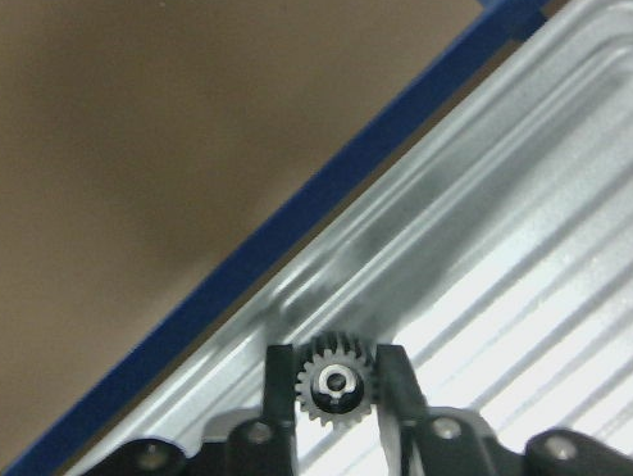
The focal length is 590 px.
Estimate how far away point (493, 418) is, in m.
0.163
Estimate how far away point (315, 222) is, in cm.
16.0
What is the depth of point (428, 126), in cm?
15.8
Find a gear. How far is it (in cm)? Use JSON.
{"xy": [335, 379], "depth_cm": 15.6}
